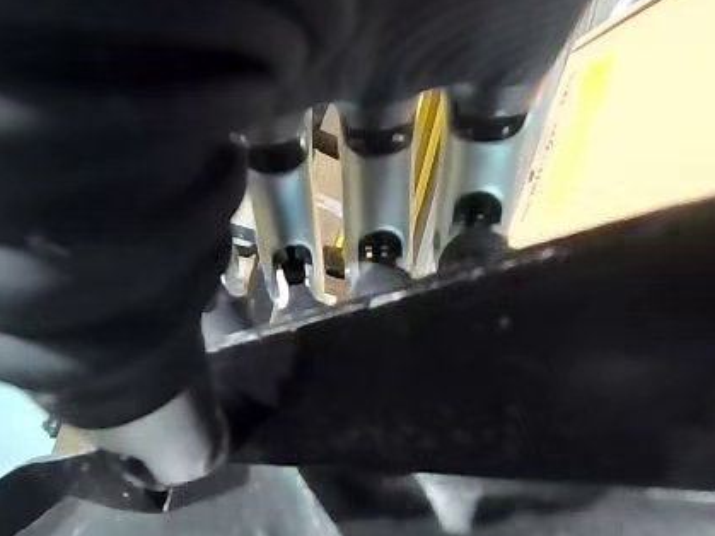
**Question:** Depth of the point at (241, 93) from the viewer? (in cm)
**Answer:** 6.5 centimetres

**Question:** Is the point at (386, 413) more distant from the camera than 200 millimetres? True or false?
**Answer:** false

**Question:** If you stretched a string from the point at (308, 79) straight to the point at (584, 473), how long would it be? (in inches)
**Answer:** 2.9 inches

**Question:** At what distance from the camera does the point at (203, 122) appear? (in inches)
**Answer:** 2.4 inches

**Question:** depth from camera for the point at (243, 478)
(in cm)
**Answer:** 12.3 centimetres

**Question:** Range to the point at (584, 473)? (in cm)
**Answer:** 8.7 centimetres

